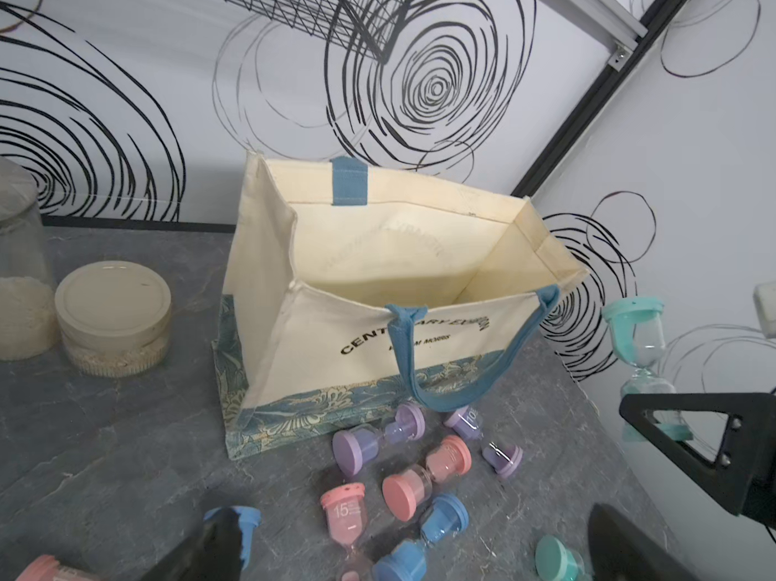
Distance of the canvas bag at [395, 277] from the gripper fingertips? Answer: Estimated at 36.9 cm.
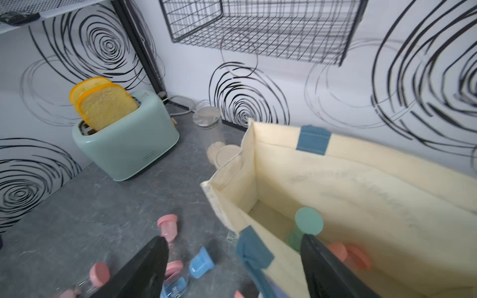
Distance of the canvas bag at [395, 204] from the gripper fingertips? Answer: Estimated at 24.0 cm.
